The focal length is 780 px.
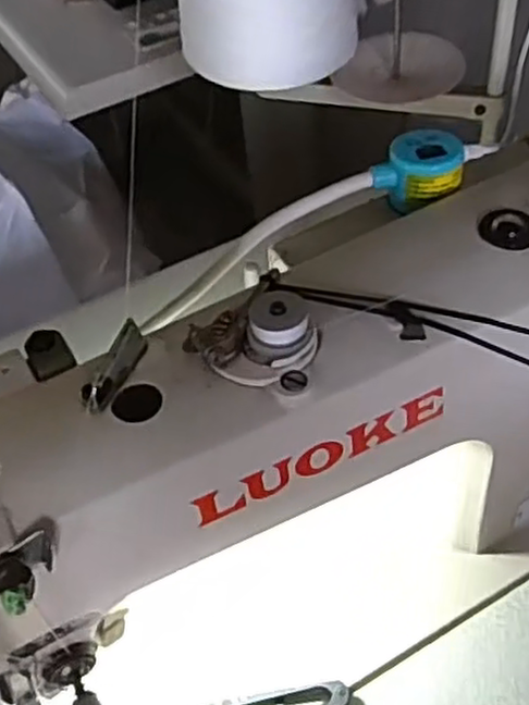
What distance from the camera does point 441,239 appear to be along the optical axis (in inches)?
15.39

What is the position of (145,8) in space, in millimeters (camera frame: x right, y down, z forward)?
(-163, -471, 1126)

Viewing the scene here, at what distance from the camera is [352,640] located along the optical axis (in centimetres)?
47.1

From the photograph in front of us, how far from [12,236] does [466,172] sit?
773 mm

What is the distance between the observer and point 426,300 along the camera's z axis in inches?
13.86

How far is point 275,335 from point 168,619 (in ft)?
0.787

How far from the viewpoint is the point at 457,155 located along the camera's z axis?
1.397ft

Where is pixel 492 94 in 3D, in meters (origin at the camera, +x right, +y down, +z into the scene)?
(0.216, -0.241, 0.751)

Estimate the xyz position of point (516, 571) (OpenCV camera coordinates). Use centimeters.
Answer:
(16.3, 14.3, 49.2)

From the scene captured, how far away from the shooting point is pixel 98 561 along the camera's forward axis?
32.2 centimetres

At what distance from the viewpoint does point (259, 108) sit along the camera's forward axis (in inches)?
53.13

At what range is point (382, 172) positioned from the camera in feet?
1.418

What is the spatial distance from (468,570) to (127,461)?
28.0 centimetres

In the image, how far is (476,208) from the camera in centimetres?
40.7

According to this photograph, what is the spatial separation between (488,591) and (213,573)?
17.7cm

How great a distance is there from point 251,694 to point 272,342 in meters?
0.238

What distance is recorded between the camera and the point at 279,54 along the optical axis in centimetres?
73.8

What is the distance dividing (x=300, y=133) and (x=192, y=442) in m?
1.114
